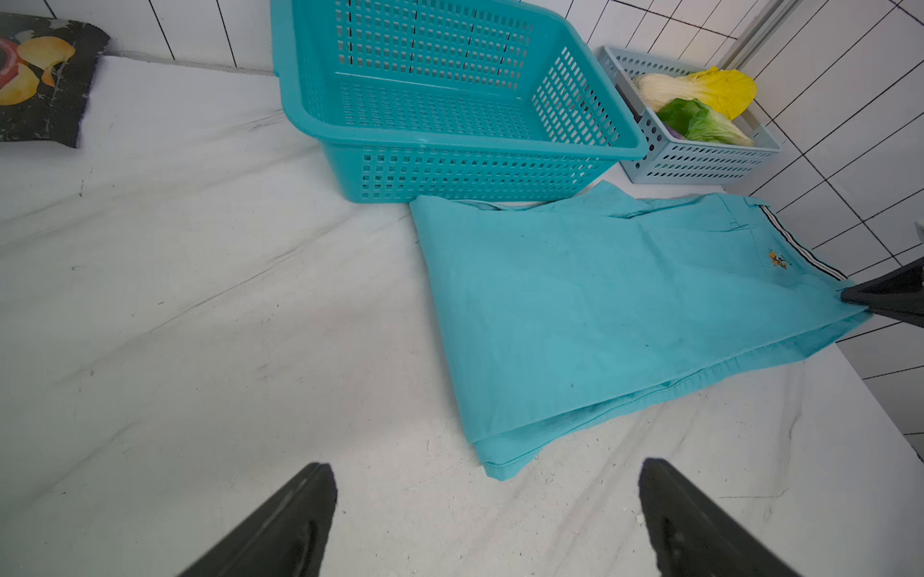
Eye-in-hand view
Prompt: Relative to my gripper, is the teal cloth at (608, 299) on the left or the right?
Response: Right.

Prompt: How much approach distance remains between the fingertips and the teal cloth?
Response: Roughly 23.0 cm.

